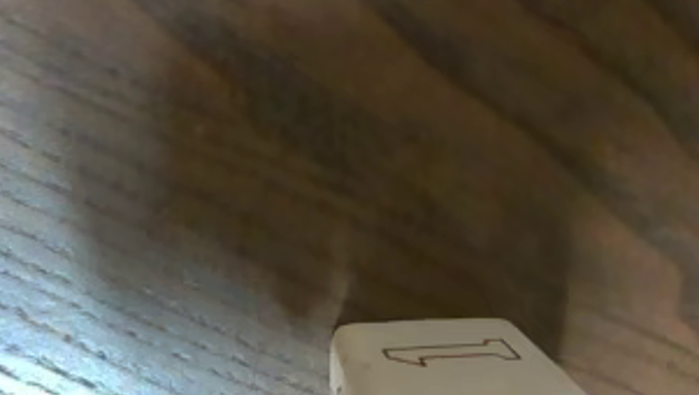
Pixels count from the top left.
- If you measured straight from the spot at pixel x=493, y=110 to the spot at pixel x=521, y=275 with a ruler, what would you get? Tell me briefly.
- Best guess: 2.7 centimetres.
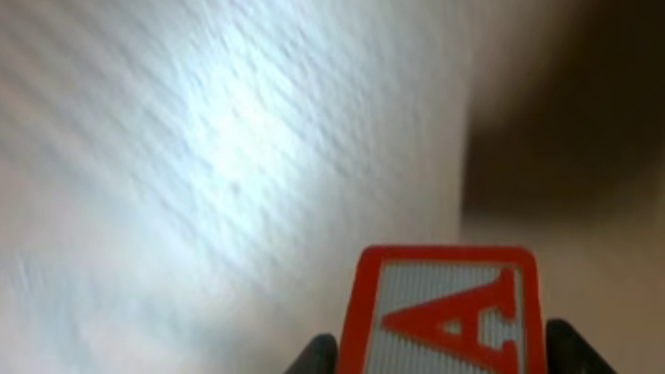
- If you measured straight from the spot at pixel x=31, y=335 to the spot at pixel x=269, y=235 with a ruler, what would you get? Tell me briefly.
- Best guess: 8.4 centimetres.
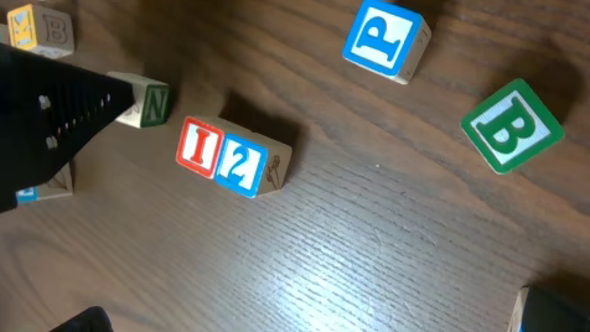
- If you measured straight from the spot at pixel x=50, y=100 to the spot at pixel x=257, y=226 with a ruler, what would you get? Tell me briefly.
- Best guess: 13.4 centimetres.
